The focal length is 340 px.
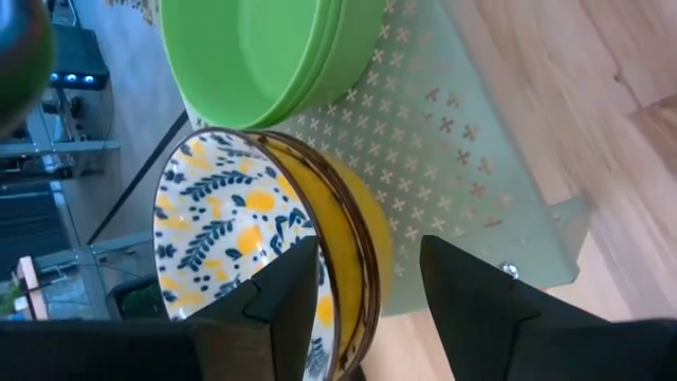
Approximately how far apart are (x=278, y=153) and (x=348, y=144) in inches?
2.93

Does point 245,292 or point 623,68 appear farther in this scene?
point 623,68

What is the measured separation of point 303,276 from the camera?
80mm

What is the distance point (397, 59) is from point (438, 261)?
0.112 meters

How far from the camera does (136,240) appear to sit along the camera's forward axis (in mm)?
2817

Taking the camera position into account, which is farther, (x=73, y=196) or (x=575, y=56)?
(x=73, y=196)

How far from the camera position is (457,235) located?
0.160 m

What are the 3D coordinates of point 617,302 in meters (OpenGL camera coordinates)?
(0.192, -0.075, -0.235)

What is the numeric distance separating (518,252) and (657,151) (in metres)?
0.146

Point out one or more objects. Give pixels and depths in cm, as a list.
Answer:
- green bowl (270, 53): 19.8 cm
- pale rack (444, 159): 15.9 cm
- patterned bowl (227, 249): 18.7 cm

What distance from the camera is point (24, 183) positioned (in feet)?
10.914

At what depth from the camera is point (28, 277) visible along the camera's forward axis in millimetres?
2229

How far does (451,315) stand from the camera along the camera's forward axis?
0.084 metres

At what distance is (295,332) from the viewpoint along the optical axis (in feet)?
0.248

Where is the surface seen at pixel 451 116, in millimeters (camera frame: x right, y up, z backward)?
(50, 35, -154)

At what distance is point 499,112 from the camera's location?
144 mm

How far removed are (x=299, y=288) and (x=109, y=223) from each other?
395.6cm

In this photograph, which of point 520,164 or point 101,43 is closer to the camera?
point 520,164
